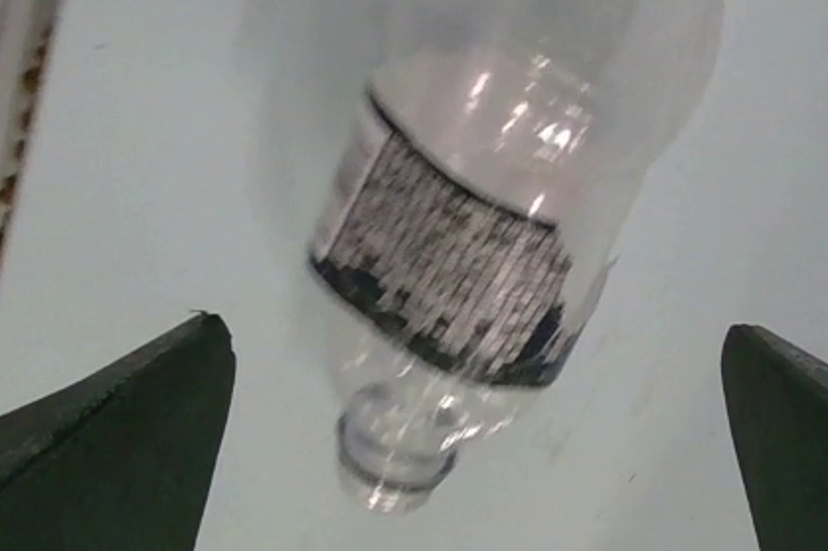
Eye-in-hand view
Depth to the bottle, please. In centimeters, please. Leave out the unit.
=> 16.0
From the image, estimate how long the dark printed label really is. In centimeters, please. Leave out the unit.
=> 5.9
